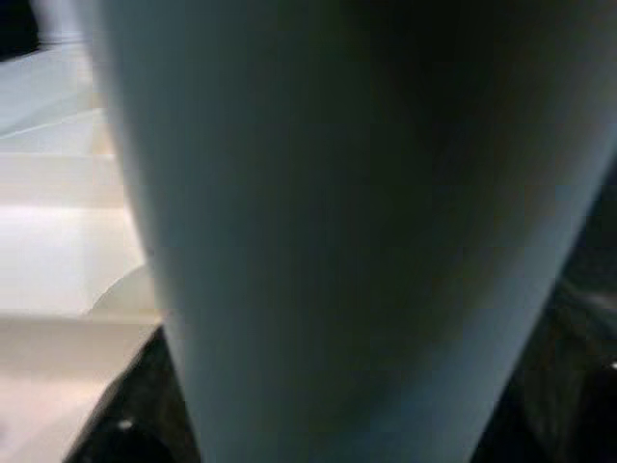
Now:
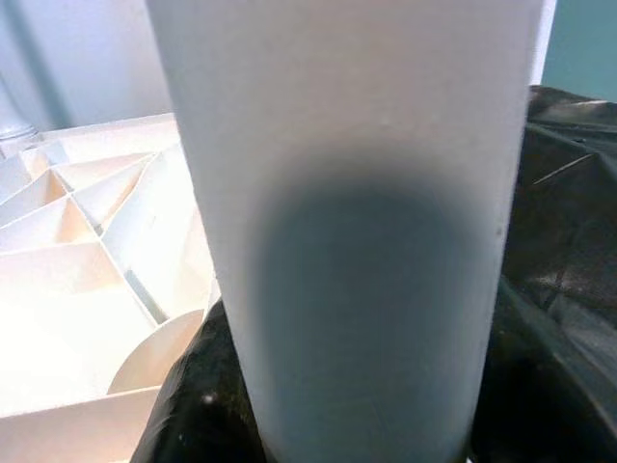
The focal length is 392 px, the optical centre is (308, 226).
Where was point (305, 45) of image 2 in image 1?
out of view
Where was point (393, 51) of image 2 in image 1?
out of view
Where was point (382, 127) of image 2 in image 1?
out of view
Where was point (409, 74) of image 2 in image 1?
out of view
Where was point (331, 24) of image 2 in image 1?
out of view
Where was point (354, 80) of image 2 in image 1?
out of view
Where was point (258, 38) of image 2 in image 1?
out of view
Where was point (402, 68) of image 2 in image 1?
out of view
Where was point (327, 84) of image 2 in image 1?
out of view
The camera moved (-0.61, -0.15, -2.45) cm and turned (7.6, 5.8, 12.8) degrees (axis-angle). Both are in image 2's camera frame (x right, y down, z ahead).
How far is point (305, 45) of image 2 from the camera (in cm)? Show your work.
Same point in image 1: out of view, so can't triangulate
Depth by eye ≈ 4.3 cm
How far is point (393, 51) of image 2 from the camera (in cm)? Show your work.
Same point in image 1: out of view, so can't triangulate
Depth by eye ≈ 4.4 cm
